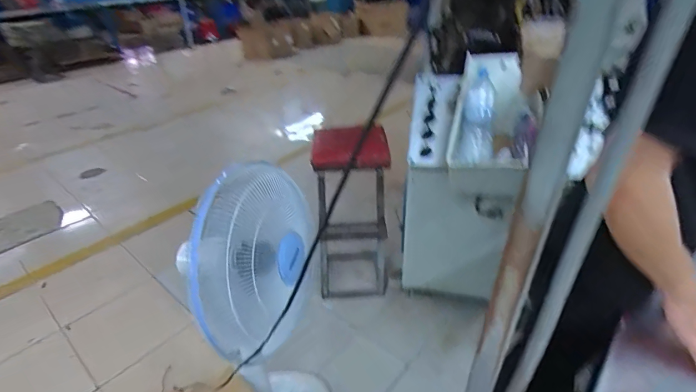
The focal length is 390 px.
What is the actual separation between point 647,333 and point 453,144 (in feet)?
2.11

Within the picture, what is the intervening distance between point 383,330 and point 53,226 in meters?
2.04

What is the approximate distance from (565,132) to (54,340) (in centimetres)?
212.7

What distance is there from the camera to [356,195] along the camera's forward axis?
69.97 inches

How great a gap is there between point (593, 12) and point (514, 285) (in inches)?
10.52

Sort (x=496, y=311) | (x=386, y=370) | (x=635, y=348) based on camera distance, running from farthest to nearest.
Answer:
(x=386, y=370)
(x=635, y=348)
(x=496, y=311)

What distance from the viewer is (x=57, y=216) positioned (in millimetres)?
2335

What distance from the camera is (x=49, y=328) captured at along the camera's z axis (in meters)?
1.70

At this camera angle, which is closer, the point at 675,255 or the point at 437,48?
the point at 675,255

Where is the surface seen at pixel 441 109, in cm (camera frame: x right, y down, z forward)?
(32.1, -29.7, 132.4)

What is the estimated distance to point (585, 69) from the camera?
283mm

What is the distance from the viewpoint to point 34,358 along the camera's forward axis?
5.334ft

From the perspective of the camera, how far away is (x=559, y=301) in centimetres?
39.9

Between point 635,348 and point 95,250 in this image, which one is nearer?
point 635,348

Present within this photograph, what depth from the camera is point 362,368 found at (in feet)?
4.97

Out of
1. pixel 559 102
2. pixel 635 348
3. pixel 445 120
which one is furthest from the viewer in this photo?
pixel 445 120

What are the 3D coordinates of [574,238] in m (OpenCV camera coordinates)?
(0.211, 0.040, 0.360)

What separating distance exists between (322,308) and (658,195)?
1.47 metres

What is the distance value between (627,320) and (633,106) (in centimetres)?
56.0

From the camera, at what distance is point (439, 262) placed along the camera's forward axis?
160.4 cm

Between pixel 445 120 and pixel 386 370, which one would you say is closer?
pixel 445 120

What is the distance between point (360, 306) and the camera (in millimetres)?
1751

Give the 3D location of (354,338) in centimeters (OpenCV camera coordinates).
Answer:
(2.7, 60.8, 164.5)
